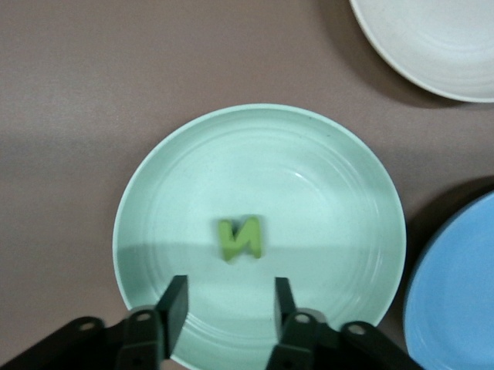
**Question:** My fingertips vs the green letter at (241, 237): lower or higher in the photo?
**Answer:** Lower

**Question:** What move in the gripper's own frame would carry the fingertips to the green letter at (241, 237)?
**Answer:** Right: 0.004 m; up: 0.023 m; forward: 0.049 m

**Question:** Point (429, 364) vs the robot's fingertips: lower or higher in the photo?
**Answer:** Lower

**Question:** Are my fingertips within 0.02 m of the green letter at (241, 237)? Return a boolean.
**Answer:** False

